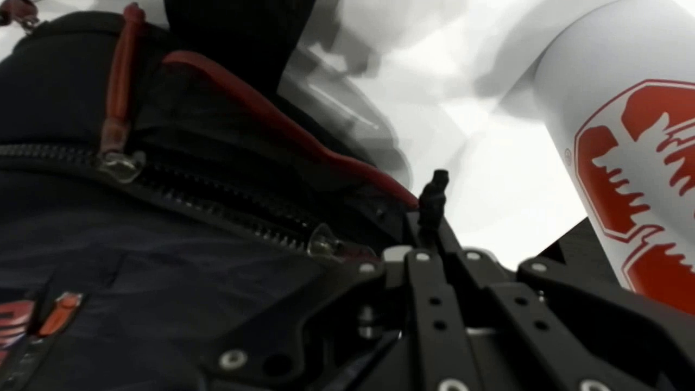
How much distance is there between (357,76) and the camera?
26.6 centimetres

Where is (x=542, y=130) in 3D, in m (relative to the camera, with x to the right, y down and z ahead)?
(0.143, -0.051, 0.299)

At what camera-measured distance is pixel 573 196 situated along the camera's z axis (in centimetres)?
35.5

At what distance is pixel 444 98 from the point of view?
28.0 cm

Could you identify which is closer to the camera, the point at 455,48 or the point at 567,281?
the point at 567,281

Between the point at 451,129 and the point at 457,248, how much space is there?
0.184 metres

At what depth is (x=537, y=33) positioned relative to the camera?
0.802 feet

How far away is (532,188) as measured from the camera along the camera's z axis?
0.347 meters

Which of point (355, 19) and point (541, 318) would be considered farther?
point (355, 19)

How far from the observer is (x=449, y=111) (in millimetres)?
288

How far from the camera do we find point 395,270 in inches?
5.08

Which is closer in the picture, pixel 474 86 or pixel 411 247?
pixel 411 247

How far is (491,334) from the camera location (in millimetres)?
95

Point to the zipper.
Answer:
(217, 209)

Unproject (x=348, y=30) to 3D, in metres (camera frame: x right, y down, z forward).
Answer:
(-0.001, -0.101, 0.242)

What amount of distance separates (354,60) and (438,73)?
0.057 m

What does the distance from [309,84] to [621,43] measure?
0.594 feet

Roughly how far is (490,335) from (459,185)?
0.263 meters
